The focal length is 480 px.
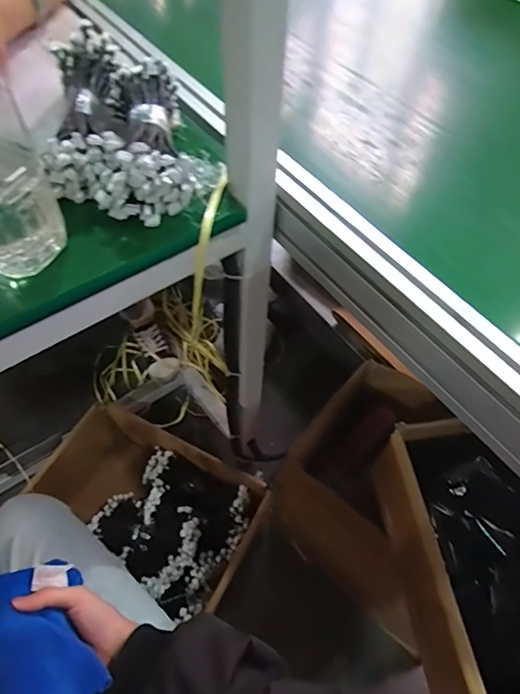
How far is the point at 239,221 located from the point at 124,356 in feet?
2.872

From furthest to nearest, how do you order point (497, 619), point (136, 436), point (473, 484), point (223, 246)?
point (136, 436)
point (473, 484)
point (497, 619)
point (223, 246)

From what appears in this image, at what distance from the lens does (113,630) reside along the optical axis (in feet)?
1.430

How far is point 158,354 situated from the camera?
116.3 centimetres

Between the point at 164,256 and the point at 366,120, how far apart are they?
1.052 feet

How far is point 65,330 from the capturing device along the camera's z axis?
46.8 centimetres

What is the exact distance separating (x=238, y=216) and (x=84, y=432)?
0.691 m

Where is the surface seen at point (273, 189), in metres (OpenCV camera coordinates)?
(0.015, -0.170, 0.522)

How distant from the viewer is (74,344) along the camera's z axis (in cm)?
125.3

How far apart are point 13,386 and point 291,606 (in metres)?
0.797

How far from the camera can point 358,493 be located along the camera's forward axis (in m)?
0.921

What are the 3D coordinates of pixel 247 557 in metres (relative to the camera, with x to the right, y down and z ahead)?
(-0.026, 0.459, 1.055)

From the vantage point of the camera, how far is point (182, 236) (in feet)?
1.571

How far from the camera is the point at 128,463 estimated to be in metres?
1.098

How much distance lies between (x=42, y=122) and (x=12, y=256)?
25.2 centimetres

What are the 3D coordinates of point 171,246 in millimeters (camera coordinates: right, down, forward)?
(-87, -100, 478)

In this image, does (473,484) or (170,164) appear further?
(473,484)

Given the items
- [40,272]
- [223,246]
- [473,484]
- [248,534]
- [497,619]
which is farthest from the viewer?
[248,534]

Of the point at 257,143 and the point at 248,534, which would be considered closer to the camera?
the point at 257,143

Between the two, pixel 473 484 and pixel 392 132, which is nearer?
pixel 392 132

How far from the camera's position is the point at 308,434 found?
84.1cm

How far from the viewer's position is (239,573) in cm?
105.2

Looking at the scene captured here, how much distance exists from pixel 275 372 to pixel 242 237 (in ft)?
2.848
